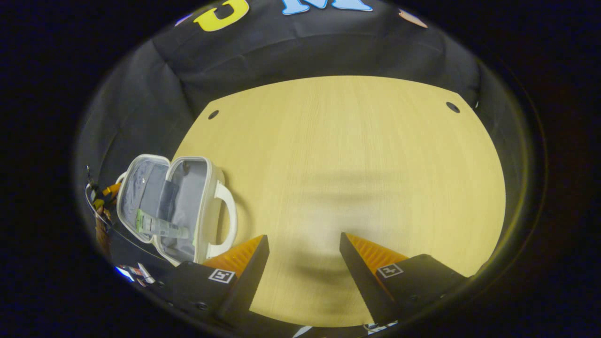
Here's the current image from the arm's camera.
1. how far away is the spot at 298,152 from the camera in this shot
29.6 cm
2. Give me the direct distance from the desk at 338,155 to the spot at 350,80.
31.9 cm
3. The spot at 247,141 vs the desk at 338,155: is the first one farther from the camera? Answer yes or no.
yes
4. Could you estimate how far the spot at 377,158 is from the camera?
24.5 cm
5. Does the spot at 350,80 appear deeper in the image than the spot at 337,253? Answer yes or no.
yes
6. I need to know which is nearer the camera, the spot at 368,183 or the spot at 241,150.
the spot at 368,183
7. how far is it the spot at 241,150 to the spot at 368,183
29.4 cm
